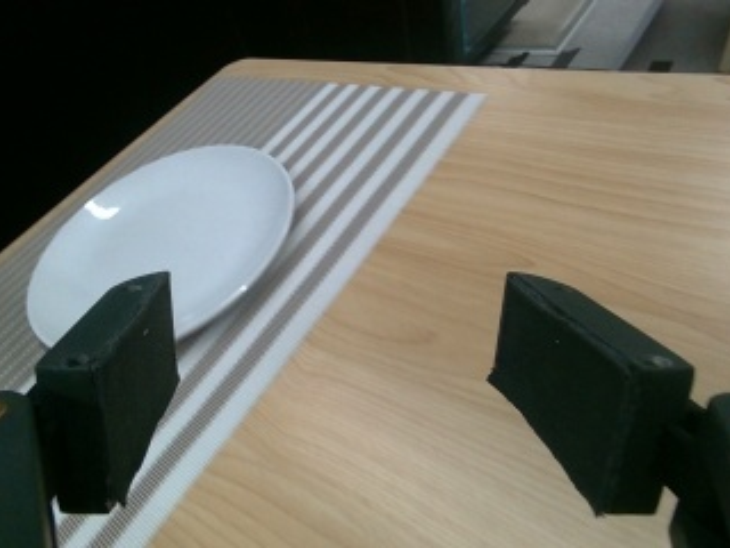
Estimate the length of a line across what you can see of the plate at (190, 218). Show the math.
True span ≈ 19.7 cm
Edge pixels: (41, 337), (281, 165)
Span in the image = sqrt((281 - 41)^2 + (337 - 165)^2) = 295 px
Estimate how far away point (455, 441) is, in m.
0.21
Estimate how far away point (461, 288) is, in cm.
26.0
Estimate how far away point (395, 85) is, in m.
0.42
